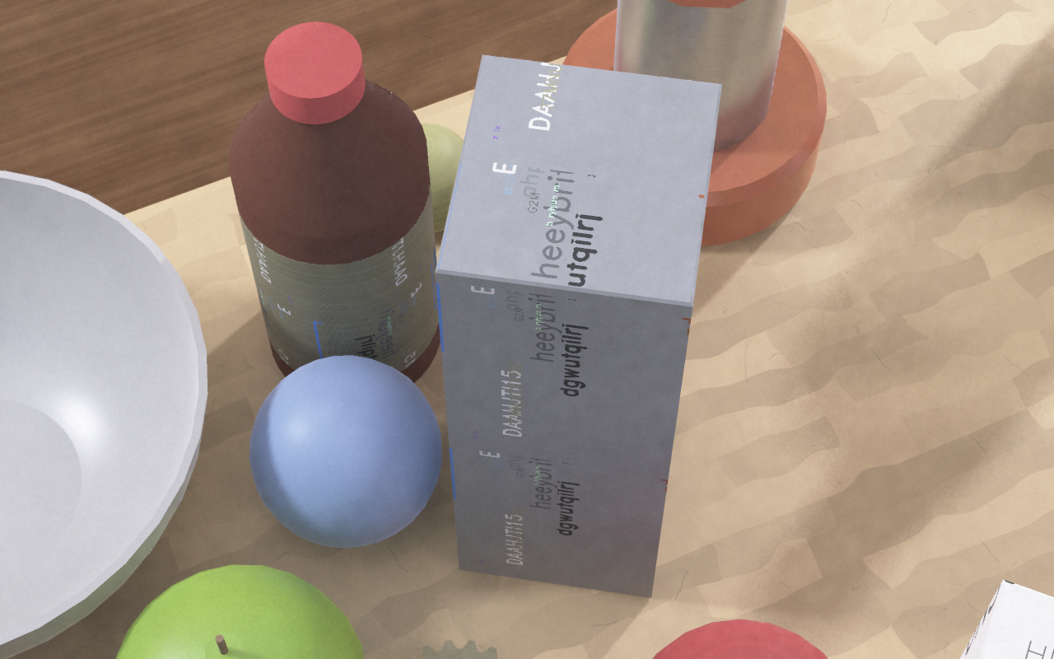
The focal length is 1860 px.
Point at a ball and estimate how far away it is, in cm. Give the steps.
Pixel: (346, 451)
Endpoints: (345, 356), (345, 547)
Size in pixels = 547 - 356 = 191 px
Physical size ≈ 6.5 cm
Depth = focal length * physical size / size in pixels = 1860 * 6.5 / 191 = 63.3 cm
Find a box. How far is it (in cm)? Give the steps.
Pixel: (570, 315)
Endpoints: (437, 305), (687, 341)
Size in pixels = sqrt((687 - 437)^2 + (341 - 305)^2) = 253 px
Physical size ≈ 6.8 cm
Depth = focal length * physical size / size in pixels = 1860 * 6.8 / 253 = 50.0 cm
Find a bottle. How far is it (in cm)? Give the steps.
Pixel: (337, 208)
Endpoints: (239, 212), (431, 196)
Size in pixels = sqrt((431 - 239)^2 + (212 - 196)^2) = 193 px
Physical size ≈ 6.4 cm
Depth = focal length * physical size / size in pixels = 1860 * 6.4 / 193 = 61.7 cm
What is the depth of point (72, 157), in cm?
121.4
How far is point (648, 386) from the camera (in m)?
0.53
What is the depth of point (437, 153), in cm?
70.3
